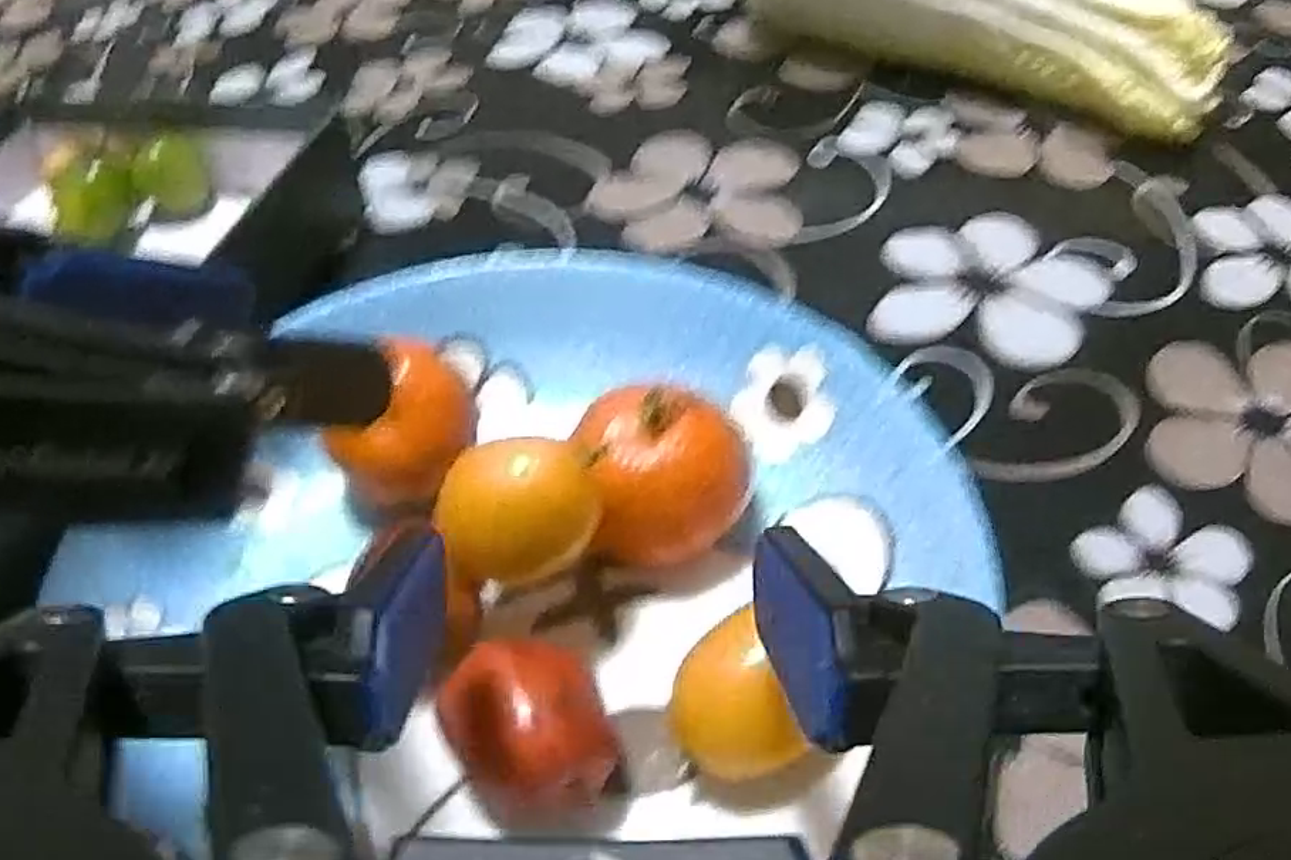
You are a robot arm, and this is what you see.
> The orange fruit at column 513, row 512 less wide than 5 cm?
yes
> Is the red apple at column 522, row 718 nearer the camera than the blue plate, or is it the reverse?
red apple
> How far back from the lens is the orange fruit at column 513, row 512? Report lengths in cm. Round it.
20
